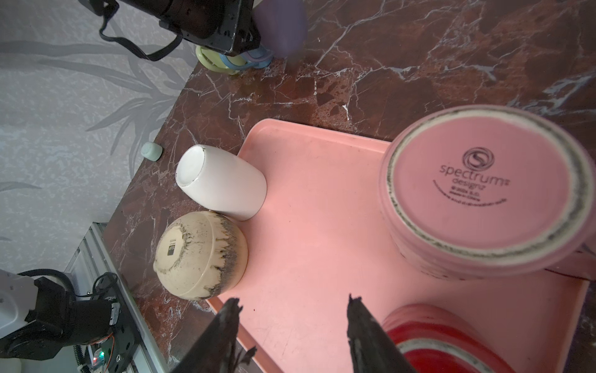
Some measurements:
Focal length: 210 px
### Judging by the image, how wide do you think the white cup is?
7.1 cm

